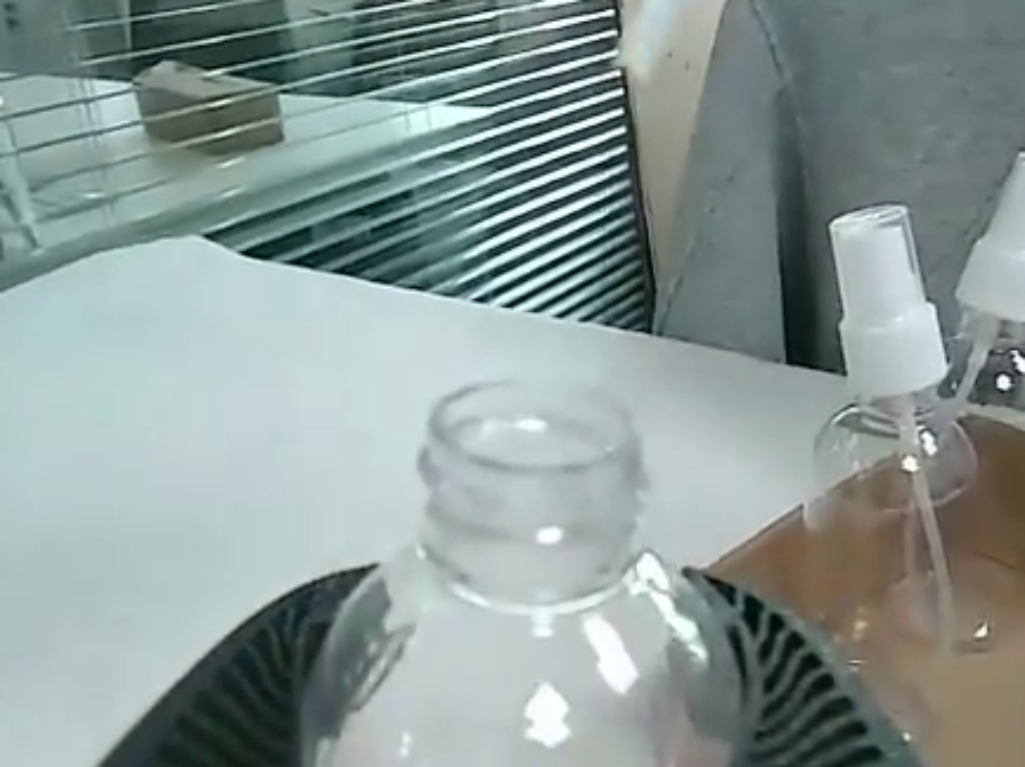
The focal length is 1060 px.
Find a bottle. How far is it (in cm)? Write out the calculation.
Pixel: (521, 699)
Edge pixels: (308, 688), (739, 688)
Size in the image = 739 - 308 = 431 px
Real size ≈ 4.2 cm
Depth = focal length × real size / size in the image = 1060 × 4.2 / 431 = 10.3 cm
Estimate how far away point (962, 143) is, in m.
0.426
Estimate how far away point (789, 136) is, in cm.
48.3
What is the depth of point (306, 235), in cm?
98.2
